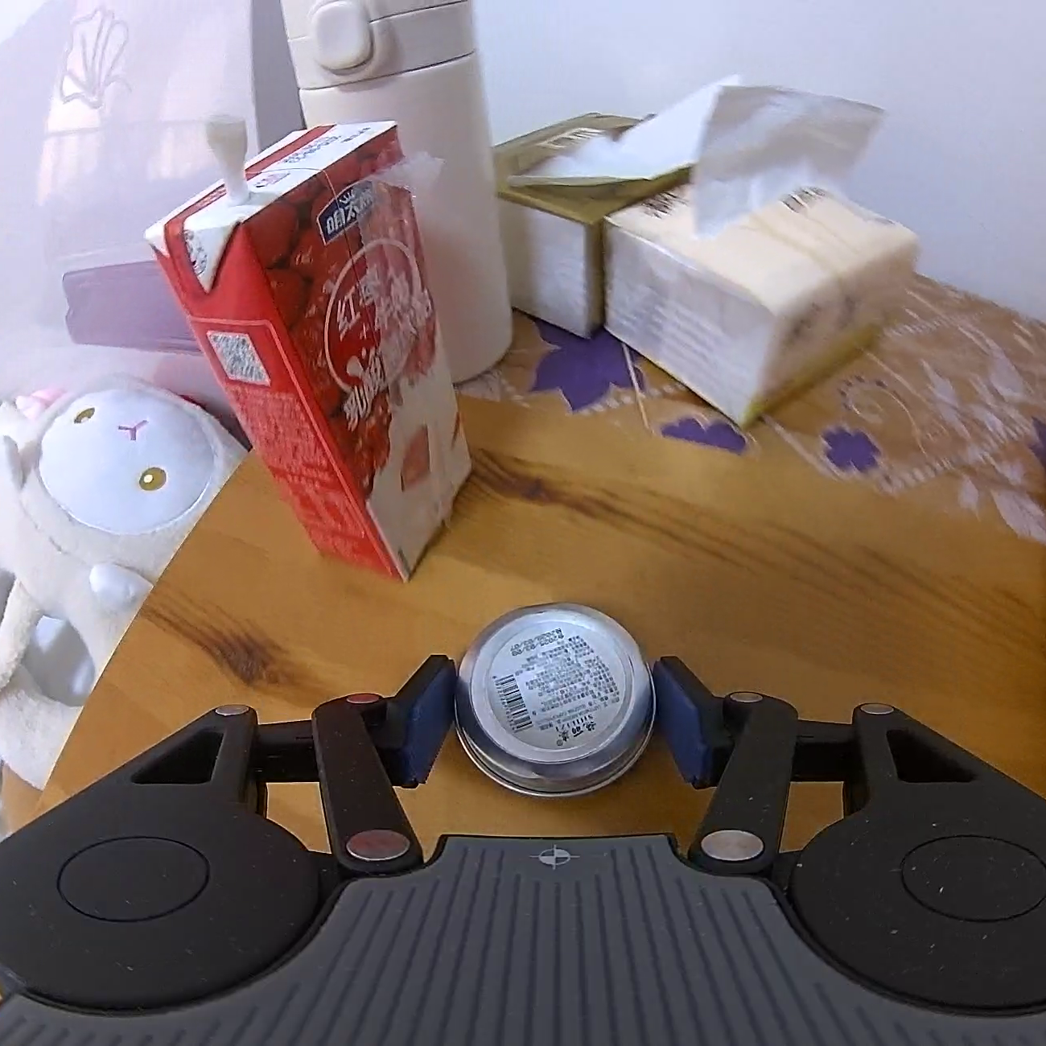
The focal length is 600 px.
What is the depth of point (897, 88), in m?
0.22
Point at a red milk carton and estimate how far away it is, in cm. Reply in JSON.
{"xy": [333, 362], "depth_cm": 12.8}
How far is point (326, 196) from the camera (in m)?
0.10
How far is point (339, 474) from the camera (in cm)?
14.9
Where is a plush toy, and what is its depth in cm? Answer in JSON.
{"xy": [100, 475], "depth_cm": 30.0}
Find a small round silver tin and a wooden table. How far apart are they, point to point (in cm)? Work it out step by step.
Small round silver tin: at (553, 691), depth ≈ 13.2 cm
Wooden table: at (759, 580), depth ≈ 18.9 cm
Difference in the image plane ≈ 7.0 cm
Depth difference = 18.9 − 13.2 = 5.7 cm
Straight-line distance = √(difference in the image plane² + depth difference²) = √(7.0² + 5.7²) = 9.0 cm
